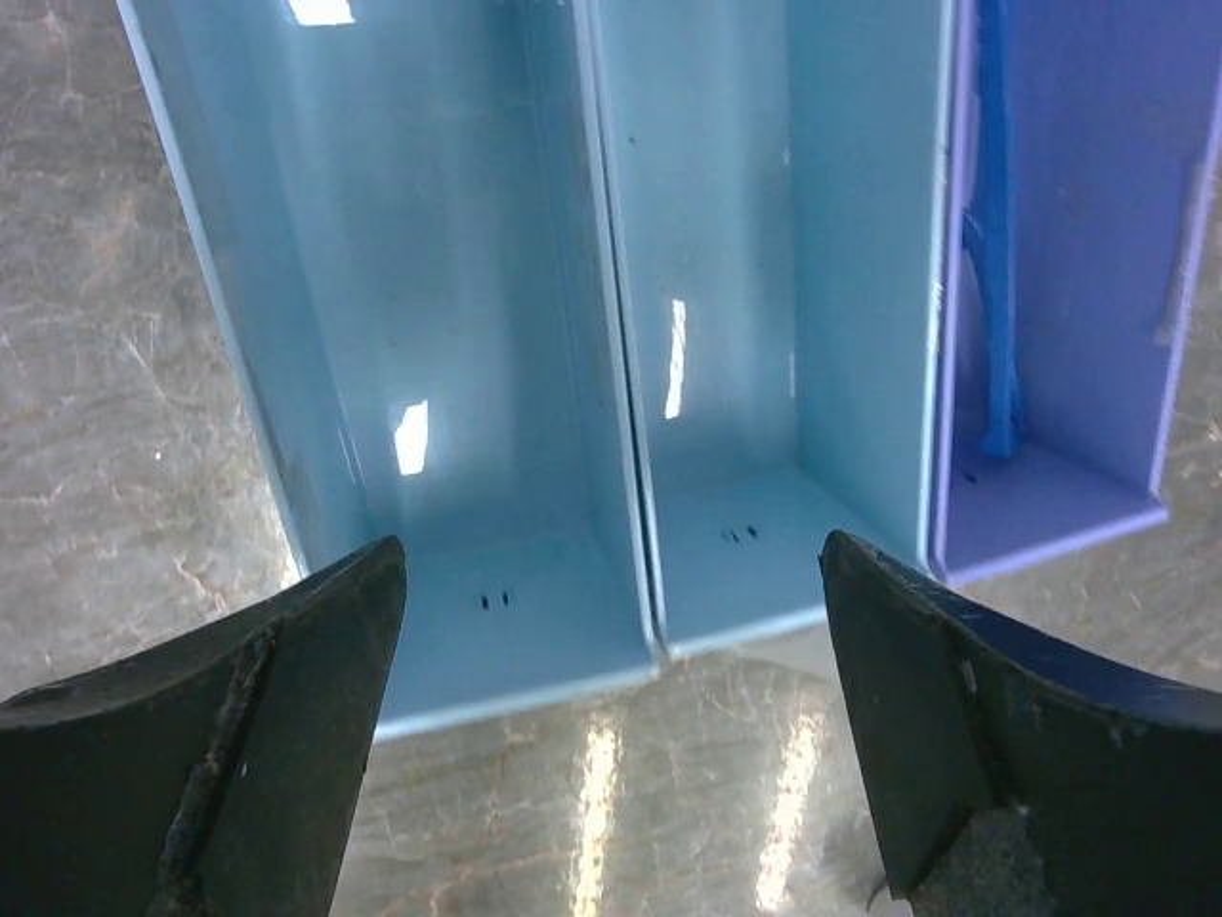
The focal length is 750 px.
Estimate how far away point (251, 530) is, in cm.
22.1
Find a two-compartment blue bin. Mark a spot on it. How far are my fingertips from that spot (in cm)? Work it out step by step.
Where the fingertips would meet: at (612, 555), depth ≈ 14.9 cm
Two-compartment blue bin: at (384, 161), depth ≈ 19.5 cm
Forward = object depth - fingertip depth = 19.5 - 14.9 = 4.6 cm
Right of the fingertips ≈ -6.0 cm
Down from the fingertips ≈ -9.7 cm
Total distance = √(forward² + right² + down²) = √(4.6² + (-6.0)² + (-9.7)²) = 12.3 cm
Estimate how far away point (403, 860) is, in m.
0.281
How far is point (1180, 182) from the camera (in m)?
0.183
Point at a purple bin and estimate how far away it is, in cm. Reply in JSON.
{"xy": [1114, 81], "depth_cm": 19.2}
